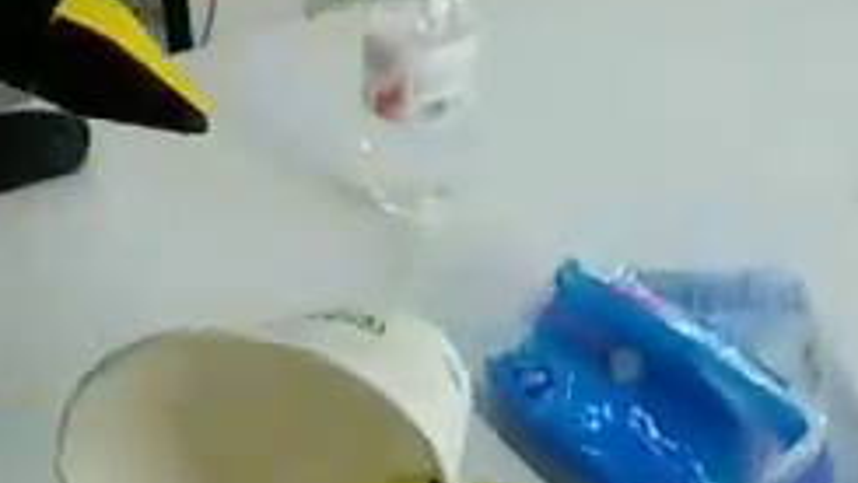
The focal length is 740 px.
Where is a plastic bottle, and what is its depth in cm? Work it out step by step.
Position in the image: (421, 43)
Endpoints: (362, 59), (474, 59)
Apparent span = 474 − 362 = 112 px
Physical span ≈ 5.8 cm
Depth = focal length × physical span ÷ apparent span = 740 × 5.8 ÷ 112 = 38.3 cm
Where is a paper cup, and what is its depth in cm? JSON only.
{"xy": [197, 435], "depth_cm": 12.3}
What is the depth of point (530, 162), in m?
0.49
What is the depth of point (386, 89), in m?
0.38
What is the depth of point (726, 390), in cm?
27.2
